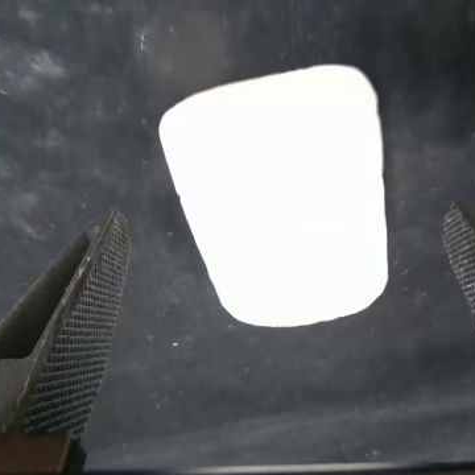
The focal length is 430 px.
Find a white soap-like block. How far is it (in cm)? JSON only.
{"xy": [269, 139], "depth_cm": 11.9}
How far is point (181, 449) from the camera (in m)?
0.239
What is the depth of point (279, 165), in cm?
12.3
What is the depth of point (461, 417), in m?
0.237
